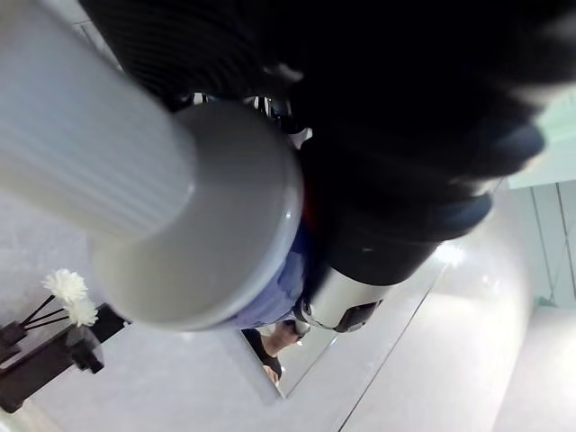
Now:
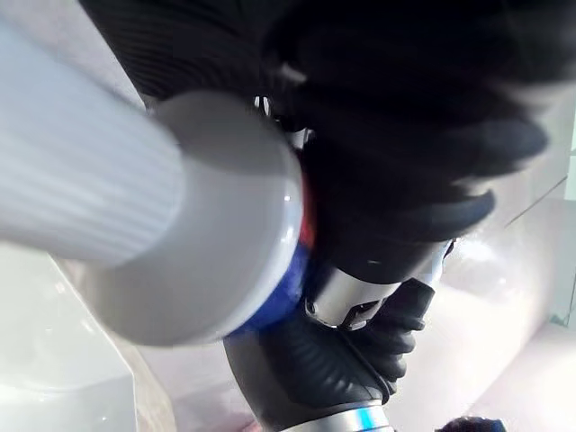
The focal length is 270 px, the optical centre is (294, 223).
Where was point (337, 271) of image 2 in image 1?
on the gripper
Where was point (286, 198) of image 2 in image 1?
moved
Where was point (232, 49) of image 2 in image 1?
on the gripper
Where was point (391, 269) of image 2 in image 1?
on the gripper
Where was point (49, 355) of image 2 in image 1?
out of view
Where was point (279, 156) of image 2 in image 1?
moved
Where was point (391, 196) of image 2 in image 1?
on the gripper
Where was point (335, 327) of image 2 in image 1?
on the gripper
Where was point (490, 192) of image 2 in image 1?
on the gripper
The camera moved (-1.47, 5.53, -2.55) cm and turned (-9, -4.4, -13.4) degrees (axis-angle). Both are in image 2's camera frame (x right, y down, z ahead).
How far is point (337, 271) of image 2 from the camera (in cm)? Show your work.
Match in image 1: it moves with the camera, so can't triangulate
Estimated depth ≈ 8.8 cm
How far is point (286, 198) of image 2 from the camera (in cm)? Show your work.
Match in image 1: it moved, so can't triangulate
Estimated depth ≈ 6.5 cm
